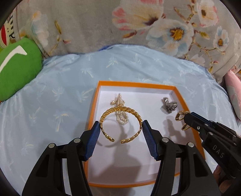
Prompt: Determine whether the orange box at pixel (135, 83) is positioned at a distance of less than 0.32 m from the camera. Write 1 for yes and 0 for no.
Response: 1

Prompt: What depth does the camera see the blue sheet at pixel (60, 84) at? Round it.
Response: Roughly 0.22 m from the viewpoint.

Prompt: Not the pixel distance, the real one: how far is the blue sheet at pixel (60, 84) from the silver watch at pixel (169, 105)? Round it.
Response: About 0.29 m, straight-line.

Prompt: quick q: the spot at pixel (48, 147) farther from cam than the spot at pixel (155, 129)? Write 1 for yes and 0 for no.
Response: 0

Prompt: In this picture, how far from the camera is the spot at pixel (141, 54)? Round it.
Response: It's roughly 0.30 m from the lens.

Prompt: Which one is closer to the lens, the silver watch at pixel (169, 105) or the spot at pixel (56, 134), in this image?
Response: The spot at pixel (56, 134) is closer to the camera.

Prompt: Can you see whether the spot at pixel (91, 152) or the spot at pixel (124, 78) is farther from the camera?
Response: That's the spot at pixel (124, 78).

